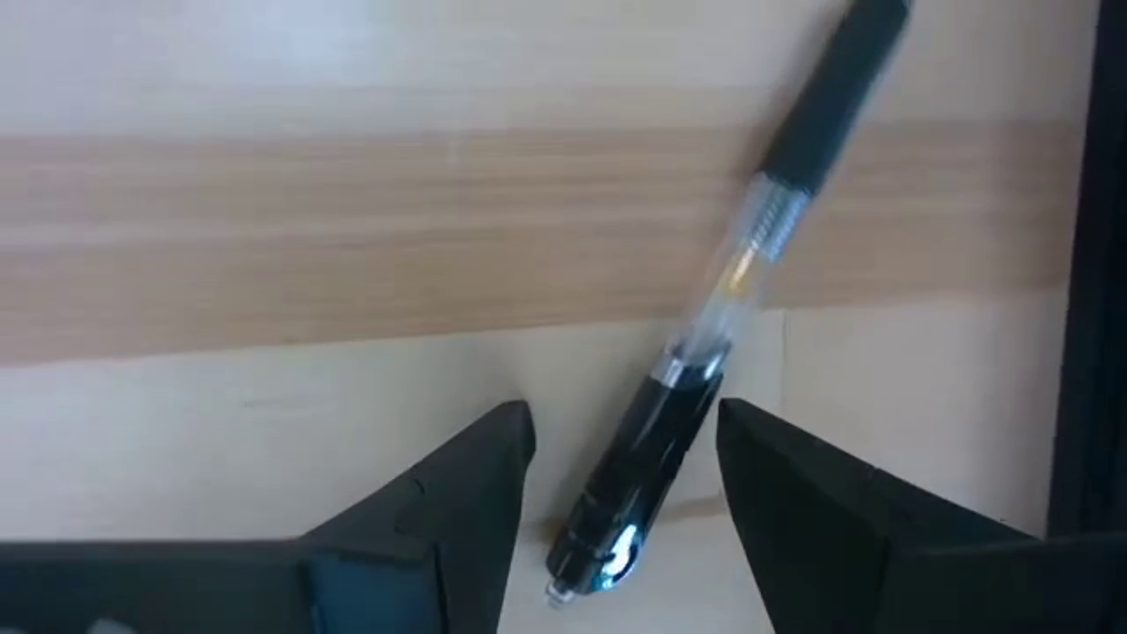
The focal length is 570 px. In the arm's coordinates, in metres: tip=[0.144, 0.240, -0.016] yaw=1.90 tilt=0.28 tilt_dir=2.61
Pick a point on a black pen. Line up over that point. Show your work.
Black pen: pixel (596, 548)
Spot straight below the gripper: (620, 418)
Offset right in the picture ≈ -0.007 m
Offset up in the picture ≈ -0.022 m
Picture right, in the arm's axes = (cos(yaw), sin(yaw)) = (cos(1.90), sin(1.90)) = (-0.323, 0.946)
Picture up, in the arm's axes = (-sin(yaw), cos(yaw)) = (-0.946, -0.323)
Move = offset right × picture right + offset up × picture up = -0.007 × (-0.323, 0.946) + (-0.022) × (-0.946, -0.323) = (0.023, 0.000) m
Target = tip + move = (0.144, 0.240) + (0.023, 0.000) = (0.167, 0.240) m
Length of the move = √(0.023² + 0.000²) = 0.023 m
Lined up before the move (within 0.02 m)? 0.023 ≥ 0.02, so no
